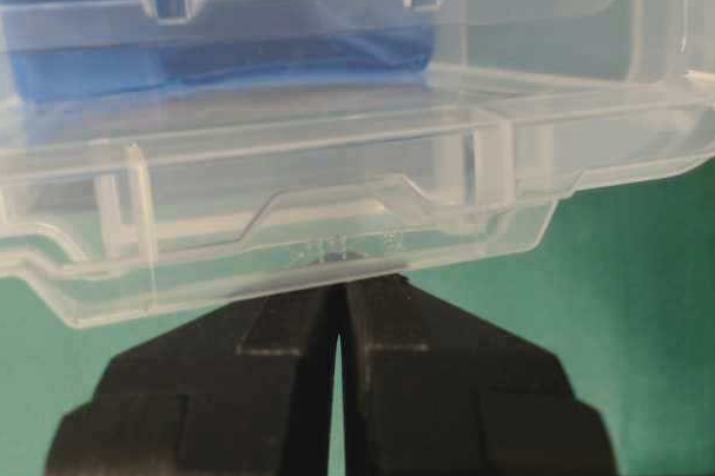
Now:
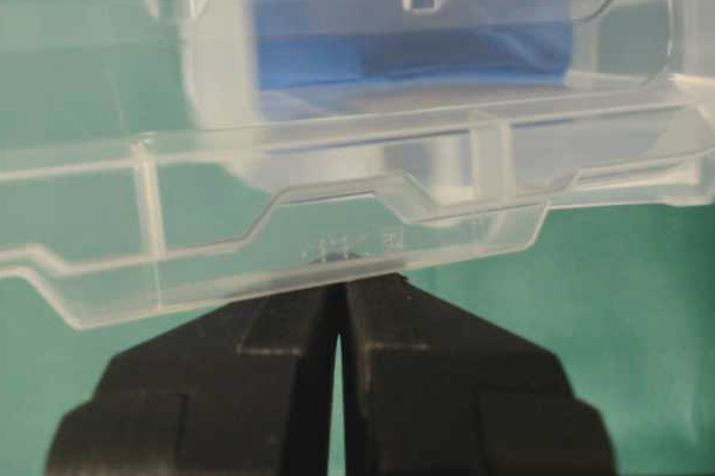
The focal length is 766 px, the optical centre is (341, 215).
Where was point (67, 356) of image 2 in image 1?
out of view
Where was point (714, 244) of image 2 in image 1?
[630, 252]
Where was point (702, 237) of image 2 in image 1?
[615, 244]
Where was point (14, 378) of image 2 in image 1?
out of view
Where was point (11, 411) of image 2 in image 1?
out of view
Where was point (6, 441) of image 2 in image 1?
out of view
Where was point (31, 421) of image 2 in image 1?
out of view
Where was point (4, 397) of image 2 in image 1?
out of view
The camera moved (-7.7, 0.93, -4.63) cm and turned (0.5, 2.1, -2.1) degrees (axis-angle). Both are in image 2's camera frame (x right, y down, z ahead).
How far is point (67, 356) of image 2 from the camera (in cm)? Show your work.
Match in image 1: out of view, so can't triangulate
Depth by eye ~ 33.9 cm
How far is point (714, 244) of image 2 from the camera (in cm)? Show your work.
Match in image 1: (630, 252)
Lens distortion: small
Corrected for the turn = (630, 252) rotated by (-0.5, -2.1, 2.1) degrees = (597, 268)
Disparity in x = 597 - 714 = -117 px
Pixels from centre = 597 - 341 = 256 px
Depth = (focal length * move right - pixels from centre * move ahead) / disparity = (766 * (-7.7) - 256 * (-4.63)) / (-117) = (-5898.2 - (-1185.28)) / (-117) = -4712.92 / (-117) = 40.3 cm
